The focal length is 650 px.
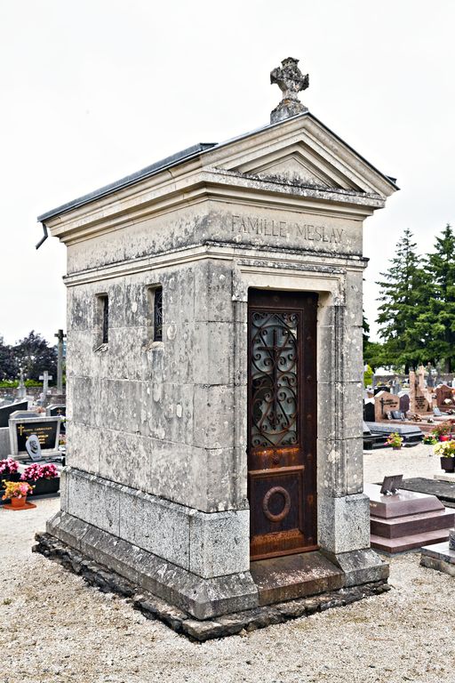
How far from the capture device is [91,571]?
6.21 m

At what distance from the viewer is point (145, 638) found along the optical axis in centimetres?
482

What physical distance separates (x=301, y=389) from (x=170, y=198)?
208 cm

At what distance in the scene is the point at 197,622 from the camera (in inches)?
191

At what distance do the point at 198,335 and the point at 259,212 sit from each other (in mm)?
1200

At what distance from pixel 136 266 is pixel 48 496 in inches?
235

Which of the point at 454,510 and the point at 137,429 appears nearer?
the point at 137,429

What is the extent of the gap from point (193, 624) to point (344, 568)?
159cm

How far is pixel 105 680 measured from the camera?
13.9 ft

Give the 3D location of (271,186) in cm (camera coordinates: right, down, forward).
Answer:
(37, -131, 548)

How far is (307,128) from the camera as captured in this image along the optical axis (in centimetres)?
562

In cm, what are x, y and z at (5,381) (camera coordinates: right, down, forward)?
(-1621, 296, 4728)

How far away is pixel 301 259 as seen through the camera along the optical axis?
5.76 m

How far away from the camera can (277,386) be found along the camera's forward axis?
5.83 meters

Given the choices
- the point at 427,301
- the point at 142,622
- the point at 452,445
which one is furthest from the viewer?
the point at 427,301

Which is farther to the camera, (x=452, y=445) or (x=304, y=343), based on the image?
(x=452, y=445)

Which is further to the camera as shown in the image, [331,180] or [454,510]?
[454,510]

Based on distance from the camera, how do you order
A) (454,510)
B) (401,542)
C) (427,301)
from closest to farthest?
(401,542) → (454,510) → (427,301)

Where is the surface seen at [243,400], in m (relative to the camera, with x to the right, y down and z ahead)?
(0.13, 0.49, 5.37)

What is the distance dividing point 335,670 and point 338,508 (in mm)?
1665

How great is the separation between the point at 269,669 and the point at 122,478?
2561 mm

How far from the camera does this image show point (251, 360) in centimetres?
569

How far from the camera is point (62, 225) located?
738 cm
